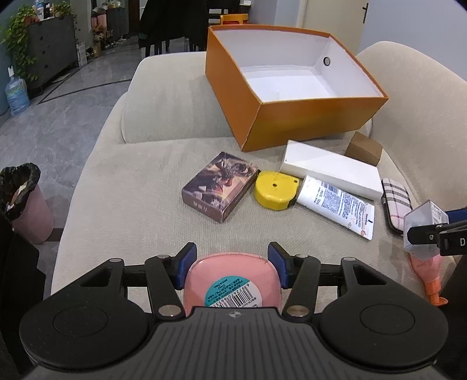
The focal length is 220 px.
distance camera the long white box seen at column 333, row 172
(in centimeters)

25.7

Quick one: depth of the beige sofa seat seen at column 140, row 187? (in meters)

0.254

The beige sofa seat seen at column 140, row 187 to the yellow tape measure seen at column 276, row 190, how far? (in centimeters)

16.5

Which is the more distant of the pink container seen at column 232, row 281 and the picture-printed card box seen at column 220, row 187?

picture-printed card box

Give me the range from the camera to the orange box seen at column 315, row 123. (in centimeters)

30.2

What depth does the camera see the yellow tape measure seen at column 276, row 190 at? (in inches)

9.5

